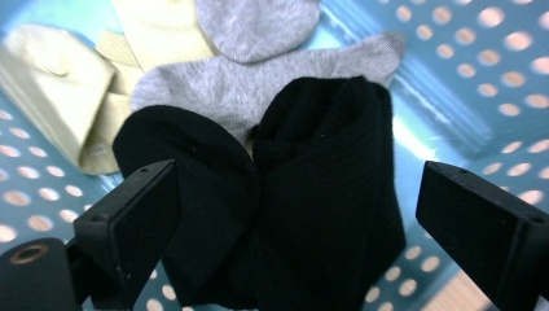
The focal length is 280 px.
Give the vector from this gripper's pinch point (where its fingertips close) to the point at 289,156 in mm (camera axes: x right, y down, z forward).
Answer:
(-2, -6, 15)

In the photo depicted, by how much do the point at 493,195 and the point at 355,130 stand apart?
0.051 metres

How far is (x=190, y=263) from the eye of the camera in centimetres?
13.5

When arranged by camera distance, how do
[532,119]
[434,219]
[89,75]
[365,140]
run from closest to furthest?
[434,219]
[365,140]
[532,119]
[89,75]

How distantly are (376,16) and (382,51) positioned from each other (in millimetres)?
29

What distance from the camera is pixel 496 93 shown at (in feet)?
0.473

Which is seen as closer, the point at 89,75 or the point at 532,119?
the point at 532,119

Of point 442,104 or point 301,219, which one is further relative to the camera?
point 442,104

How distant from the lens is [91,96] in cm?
16.0

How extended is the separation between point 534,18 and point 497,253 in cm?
9.8

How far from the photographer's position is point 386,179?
0.132m

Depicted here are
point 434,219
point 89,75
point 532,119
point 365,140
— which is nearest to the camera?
point 434,219

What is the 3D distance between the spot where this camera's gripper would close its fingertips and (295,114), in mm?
31

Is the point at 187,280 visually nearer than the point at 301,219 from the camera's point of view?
No

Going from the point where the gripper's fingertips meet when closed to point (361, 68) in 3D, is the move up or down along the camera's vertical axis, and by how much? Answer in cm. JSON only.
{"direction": "up", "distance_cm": 5.4}

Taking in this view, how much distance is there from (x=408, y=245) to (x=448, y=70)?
0.324 feet

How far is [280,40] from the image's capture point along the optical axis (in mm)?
159

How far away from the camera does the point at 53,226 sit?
12.2 centimetres

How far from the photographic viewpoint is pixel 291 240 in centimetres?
12.3

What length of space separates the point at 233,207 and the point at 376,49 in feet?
0.364

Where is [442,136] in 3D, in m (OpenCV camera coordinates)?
(0.100, -0.011, 0.167)

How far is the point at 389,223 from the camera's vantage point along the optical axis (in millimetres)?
137

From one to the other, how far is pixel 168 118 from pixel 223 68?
4.8cm

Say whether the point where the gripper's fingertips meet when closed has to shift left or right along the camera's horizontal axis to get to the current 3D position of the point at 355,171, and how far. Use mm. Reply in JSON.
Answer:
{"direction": "right", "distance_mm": 24}

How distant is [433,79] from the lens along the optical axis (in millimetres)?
164

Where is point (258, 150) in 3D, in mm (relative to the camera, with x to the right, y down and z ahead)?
(-7, -2, 133)

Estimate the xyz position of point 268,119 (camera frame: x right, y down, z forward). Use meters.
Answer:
(-0.003, -0.017, 0.138)
